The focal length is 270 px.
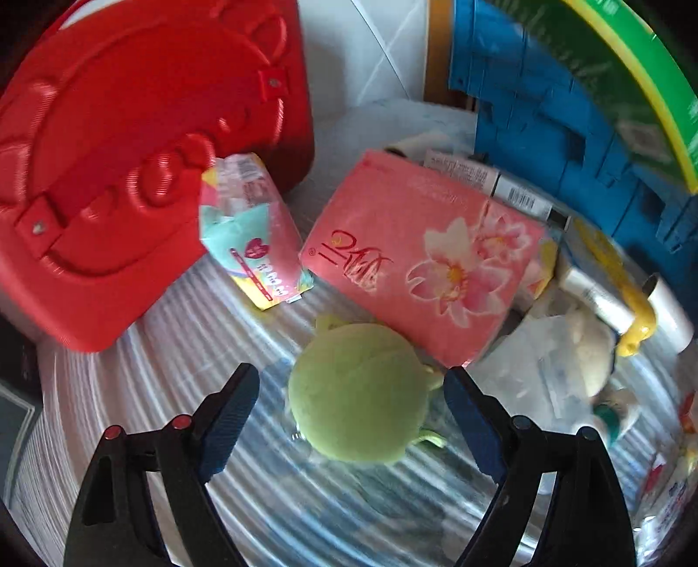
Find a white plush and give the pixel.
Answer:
[585,344]

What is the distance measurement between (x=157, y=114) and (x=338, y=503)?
239 millimetres

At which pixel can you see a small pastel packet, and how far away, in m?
(254,230), 0.125 m

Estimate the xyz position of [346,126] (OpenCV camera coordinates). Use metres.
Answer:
(-0.003, -0.280, 0.387)

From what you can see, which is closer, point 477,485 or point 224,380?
point 477,485

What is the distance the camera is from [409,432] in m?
0.100

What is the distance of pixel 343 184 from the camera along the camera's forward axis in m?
0.144

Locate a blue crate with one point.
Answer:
(568, 131)

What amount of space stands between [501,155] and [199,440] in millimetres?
389

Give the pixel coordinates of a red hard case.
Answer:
[131,152]

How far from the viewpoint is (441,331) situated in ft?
0.387

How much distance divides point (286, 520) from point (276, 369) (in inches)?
3.64

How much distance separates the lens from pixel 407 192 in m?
0.130

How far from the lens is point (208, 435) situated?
0.066 meters

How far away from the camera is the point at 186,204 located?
0.152 meters

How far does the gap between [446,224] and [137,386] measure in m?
0.225

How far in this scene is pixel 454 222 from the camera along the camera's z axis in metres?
0.119

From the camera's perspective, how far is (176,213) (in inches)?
5.90

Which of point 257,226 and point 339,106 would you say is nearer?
point 257,226

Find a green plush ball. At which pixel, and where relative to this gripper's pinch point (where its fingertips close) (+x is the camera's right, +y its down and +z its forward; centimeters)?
(357,392), offset (0.4, 0.3, -3.2)

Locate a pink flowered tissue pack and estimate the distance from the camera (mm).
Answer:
[418, 257], 124 mm

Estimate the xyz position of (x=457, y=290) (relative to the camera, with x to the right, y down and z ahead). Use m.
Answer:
(0.050, -0.002, 0.116)
